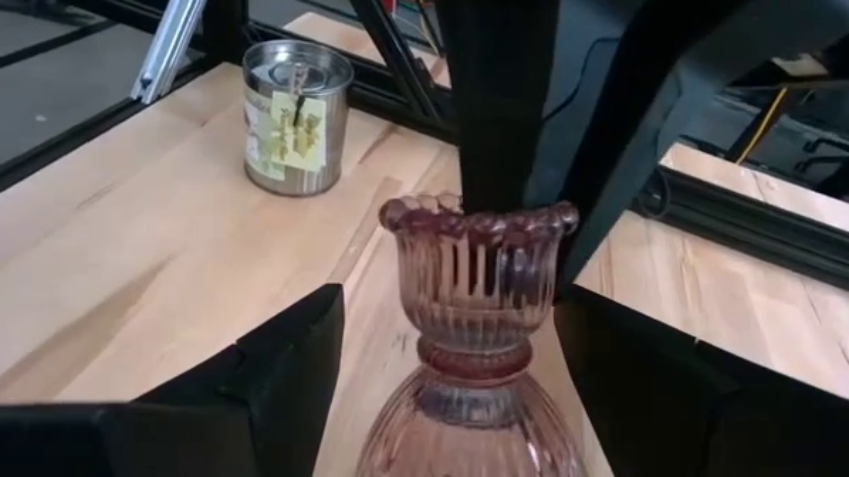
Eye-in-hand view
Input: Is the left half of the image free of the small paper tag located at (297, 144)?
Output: No
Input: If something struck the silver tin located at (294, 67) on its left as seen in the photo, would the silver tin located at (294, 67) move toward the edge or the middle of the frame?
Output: The middle
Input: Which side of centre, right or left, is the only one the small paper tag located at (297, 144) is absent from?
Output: Right
